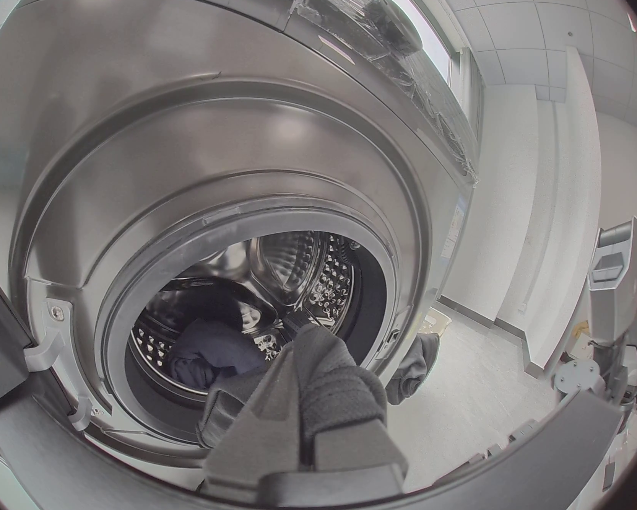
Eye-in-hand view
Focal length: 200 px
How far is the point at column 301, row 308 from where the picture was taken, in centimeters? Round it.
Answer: It's 54 cm away.
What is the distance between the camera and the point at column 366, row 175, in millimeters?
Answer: 148 mm or so.
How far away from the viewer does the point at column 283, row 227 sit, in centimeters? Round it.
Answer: The point at column 283, row 227 sits about 12 cm away.
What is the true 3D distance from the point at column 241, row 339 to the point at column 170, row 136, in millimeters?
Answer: Just about 365 mm.
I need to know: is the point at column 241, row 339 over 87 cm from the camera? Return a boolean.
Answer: False
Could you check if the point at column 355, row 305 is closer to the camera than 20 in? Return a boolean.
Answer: True
